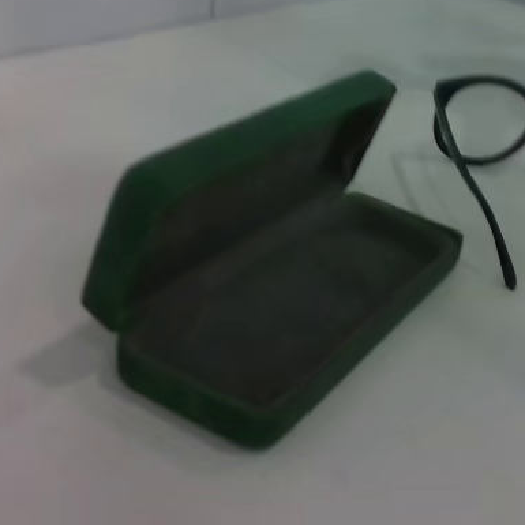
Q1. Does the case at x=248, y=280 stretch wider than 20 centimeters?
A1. no

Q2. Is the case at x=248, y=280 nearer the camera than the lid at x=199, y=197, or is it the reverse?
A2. The lid is nearer the lens.

